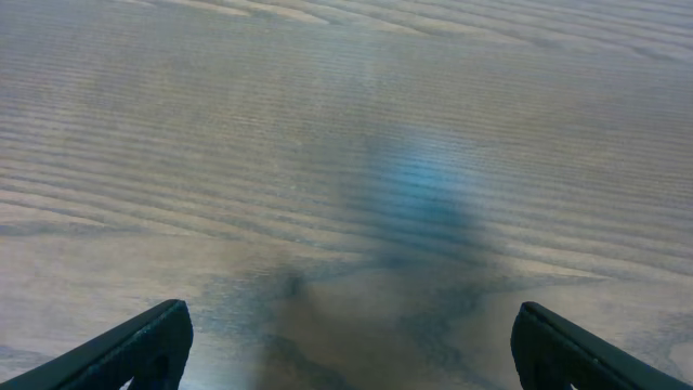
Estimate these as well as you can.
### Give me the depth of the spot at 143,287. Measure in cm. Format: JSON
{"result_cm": 17.4}

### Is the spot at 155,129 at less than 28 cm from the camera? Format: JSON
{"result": true}

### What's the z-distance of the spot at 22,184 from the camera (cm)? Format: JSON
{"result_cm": 19.7}

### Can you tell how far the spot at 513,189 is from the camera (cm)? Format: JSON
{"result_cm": 20.9}

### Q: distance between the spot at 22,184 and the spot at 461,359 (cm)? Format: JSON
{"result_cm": 25.4}

